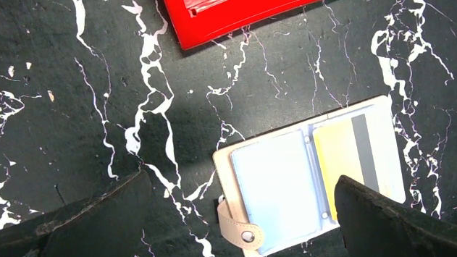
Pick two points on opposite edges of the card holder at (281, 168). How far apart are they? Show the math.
Physical size ≈ 16.8 cm
Edge pixels: (218, 211), (396, 148)
Size in pixels = √((396 - 218)² + (211 - 148)²) = 189 px
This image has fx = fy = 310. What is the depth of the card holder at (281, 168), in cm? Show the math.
Depth = focal length · physical size / size in pixels = 310 · 16.8 / 189 = 27.6 cm
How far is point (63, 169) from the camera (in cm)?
23.1
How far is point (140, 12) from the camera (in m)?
0.222
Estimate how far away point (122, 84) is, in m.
0.228
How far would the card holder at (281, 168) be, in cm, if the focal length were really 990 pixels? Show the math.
Depth = focal length · physical size / size in pixels = 990 · 16.8 / 189 = 88.0 cm
